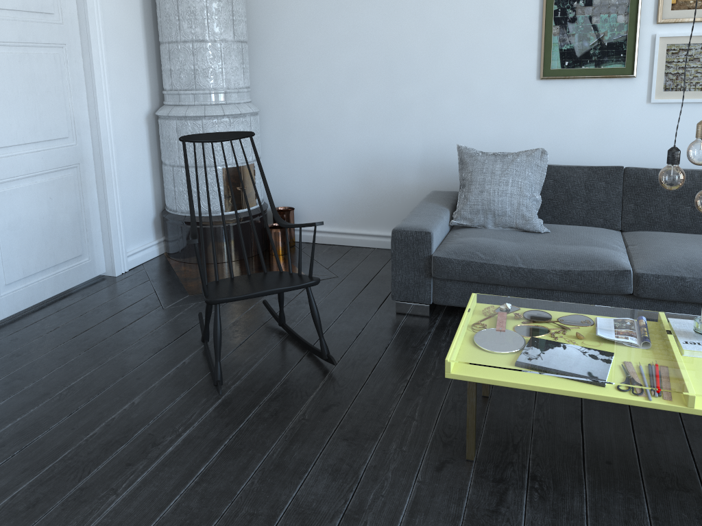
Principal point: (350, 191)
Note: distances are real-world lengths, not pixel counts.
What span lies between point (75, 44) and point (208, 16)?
0.83 metres

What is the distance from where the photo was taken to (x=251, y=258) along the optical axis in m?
4.28

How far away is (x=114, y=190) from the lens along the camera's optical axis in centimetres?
392

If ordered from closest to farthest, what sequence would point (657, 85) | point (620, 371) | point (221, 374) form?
1. point (221, 374)
2. point (657, 85)
3. point (620, 371)

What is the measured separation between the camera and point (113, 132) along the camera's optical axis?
3884 mm

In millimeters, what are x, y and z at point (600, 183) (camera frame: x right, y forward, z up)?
(1449, 3511, 42)

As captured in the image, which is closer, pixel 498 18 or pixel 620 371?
pixel 498 18

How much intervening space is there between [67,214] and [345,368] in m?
2.06

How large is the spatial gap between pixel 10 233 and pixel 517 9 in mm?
3273

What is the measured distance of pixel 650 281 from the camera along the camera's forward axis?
9.11 feet

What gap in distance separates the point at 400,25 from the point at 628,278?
2222 mm

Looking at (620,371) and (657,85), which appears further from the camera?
(620,371)

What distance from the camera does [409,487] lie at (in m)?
1.93

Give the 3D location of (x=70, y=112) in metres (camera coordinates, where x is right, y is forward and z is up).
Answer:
(-1.69, 3.65, 0.48)

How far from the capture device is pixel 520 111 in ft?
13.0

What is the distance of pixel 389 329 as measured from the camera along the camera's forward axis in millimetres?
3092

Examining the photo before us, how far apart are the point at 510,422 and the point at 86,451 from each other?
5.07 feet

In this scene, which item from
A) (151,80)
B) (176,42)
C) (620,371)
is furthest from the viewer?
(620,371)

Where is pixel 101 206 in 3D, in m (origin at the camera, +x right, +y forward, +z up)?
(-1.61, 3.90, -0.10)

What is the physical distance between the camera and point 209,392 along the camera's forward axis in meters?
2.53

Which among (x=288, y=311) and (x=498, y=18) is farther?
(x=498, y=18)

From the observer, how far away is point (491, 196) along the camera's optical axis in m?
3.42

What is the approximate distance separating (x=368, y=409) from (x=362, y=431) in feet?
0.48
